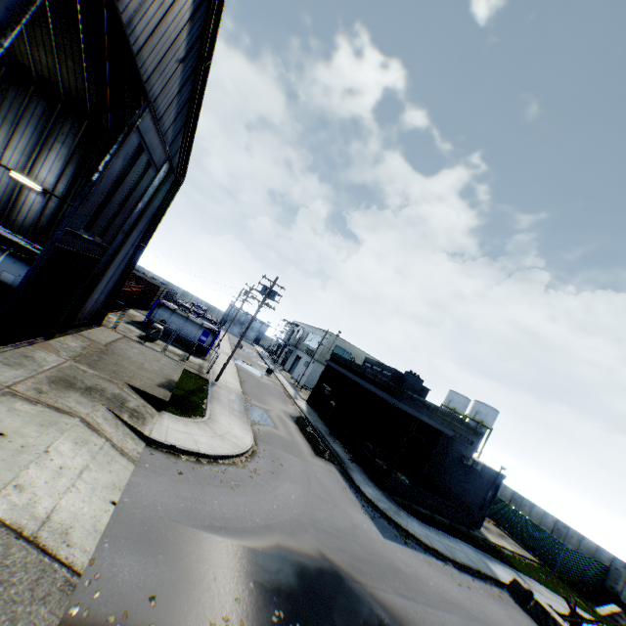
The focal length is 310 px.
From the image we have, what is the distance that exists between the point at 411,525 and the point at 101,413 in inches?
690

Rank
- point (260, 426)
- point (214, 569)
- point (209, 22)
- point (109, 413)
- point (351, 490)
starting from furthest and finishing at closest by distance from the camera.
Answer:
1. point (260, 426)
2. point (351, 490)
3. point (209, 22)
4. point (109, 413)
5. point (214, 569)

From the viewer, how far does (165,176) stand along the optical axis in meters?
17.2

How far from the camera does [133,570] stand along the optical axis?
7.05 metres

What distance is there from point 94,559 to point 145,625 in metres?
1.78

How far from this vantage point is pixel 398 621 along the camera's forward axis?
33.4ft

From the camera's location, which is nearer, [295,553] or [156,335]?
[295,553]

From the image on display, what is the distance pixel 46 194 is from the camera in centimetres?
1855

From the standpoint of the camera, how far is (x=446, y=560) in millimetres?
16766

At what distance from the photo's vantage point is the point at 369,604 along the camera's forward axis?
10.2 m

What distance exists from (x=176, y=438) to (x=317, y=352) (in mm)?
33902

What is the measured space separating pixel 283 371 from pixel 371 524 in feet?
140

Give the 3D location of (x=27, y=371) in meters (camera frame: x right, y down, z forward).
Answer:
(-10.06, 2.05, 11.05)

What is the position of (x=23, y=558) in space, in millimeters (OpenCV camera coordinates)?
(-5317, 4525, 5758)

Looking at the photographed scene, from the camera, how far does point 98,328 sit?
2022 centimetres

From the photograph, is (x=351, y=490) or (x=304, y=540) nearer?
(x=304, y=540)

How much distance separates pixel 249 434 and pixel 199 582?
34.9 ft

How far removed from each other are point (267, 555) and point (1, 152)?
24.4 metres

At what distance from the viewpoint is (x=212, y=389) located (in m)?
22.8

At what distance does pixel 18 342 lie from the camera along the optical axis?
12.4 metres

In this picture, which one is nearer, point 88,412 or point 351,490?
point 88,412

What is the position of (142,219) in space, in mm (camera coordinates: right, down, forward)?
(-9765, -5344, 17906)

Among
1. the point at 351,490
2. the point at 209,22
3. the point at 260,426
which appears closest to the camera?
the point at 209,22
